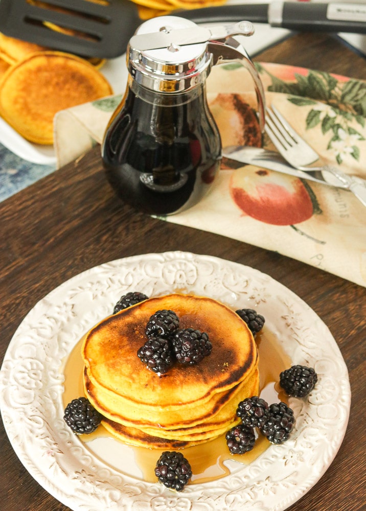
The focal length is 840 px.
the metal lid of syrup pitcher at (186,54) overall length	8.6 cm.
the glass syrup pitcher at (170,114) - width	10.6 cm.
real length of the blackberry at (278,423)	2.7 cm.
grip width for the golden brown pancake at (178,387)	11.4 cm.
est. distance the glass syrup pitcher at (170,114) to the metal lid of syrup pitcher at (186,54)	4.9 cm.
